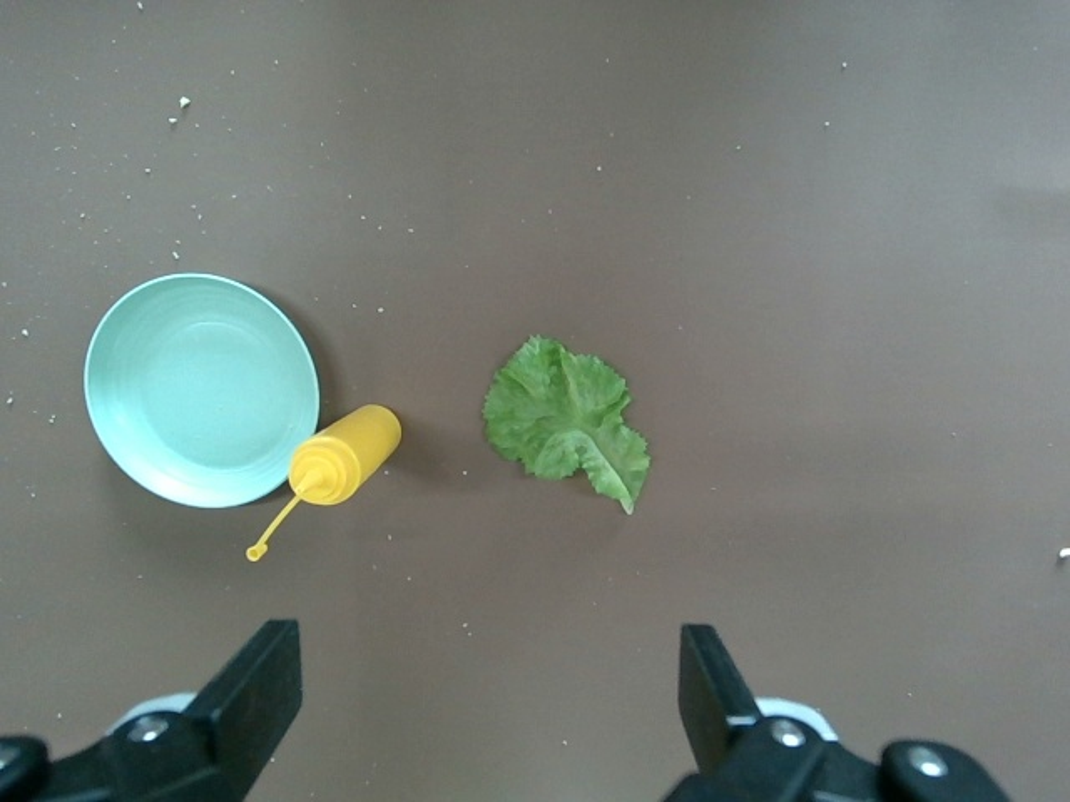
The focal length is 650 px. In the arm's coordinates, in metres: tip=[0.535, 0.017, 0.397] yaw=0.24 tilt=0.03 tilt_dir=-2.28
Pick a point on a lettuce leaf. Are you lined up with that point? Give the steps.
Lettuce leaf: pixel (555, 401)
Where the gripper would land: (535, 411)
Offset right in the image: about 0.017 m
Offset up in the image: about 0.008 m
Image right, in the arm's axes = (cos(yaw), sin(yaw)) = (cos(0.24), sin(0.24)) = (0.971, 0.238)
Image up, in the arm's axes = (-sin(yaw), cos(yaw)) = (-0.238, 0.971)
Move = offset right * image right + offset up * image up = 0.017 * (0.971, 0.238) + 0.008 * (-0.238, 0.971) = (0.015, 0.012) m
Target = tip + move = (0.535, 0.017) + (0.015, 0.012) = (0.550, 0.029) m
Distance to move = sqrt(0.015^2 + 0.012^2) = 0.019 m
Lined up (within 0.02 m)? 0.019 < 0.02, so yes
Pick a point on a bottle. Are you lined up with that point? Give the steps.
Bottle: pixel (336, 460)
Where the gripper would land: (535, 411)
Offset right in the image: about -0.125 m
Offset up in the image: about -0.010 m
Image right, in the arm's axes = (cos(yaw), sin(yaw)) = (cos(0.24), sin(0.24)) = (0.971, 0.238)
Image up, in the arm's axes = (-sin(yaw), cos(yaw)) = (-0.238, 0.971)
Move = offset right * image right + offset up * image up = -0.125 * (0.971, 0.238) + (-0.010) * (-0.238, 0.971) = (-0.119, -0.039) m
Target = tip + move = (0.535, 0.017) + (-0.119, -0.039) = (0.416, -0.022) m
Distance to move = sqrt((-0.119)^2 + (-0.039)^2) = 0.125 m
Lined up (within 0.02 m)? 0.125 >= 0.02, so no
